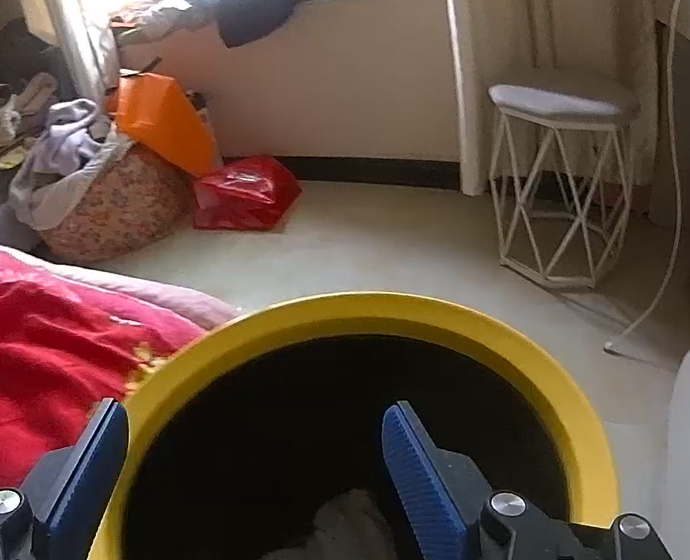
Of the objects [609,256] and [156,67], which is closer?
[609,256]

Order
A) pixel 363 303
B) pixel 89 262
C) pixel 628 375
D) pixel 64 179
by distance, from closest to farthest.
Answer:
1. pixel 363 303
2. pixel 628 375
3. pixel 64 179
4. pixel 89 262

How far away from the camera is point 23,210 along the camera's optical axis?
4.411 feet

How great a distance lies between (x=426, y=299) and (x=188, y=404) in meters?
0.164

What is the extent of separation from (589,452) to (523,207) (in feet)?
2.837

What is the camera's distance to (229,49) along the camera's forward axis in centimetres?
146.7

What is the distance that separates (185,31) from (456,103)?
3.264 ft

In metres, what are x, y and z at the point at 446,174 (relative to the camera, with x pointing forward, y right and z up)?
(1.482, 0.337, 0.339)

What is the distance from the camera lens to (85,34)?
4.928 ft

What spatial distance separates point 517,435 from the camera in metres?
0.253

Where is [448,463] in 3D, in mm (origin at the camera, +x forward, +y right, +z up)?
(93, 23, -38)

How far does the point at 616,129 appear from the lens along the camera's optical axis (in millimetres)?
795

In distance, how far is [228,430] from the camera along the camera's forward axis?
0.300 m

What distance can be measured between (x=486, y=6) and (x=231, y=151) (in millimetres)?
1137

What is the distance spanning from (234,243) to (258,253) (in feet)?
0.386

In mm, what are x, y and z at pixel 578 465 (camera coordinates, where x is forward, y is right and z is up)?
(197, 118, -87)

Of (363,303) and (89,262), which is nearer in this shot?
(363,303)

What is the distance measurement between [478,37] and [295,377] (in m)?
0.982

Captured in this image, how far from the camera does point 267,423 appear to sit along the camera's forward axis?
12.60 inches

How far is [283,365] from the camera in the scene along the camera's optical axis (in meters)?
0.307

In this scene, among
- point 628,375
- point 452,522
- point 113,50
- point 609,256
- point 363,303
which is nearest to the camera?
point 452,522

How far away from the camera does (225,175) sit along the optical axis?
1564 mm

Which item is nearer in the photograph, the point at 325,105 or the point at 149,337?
the point at 149,337
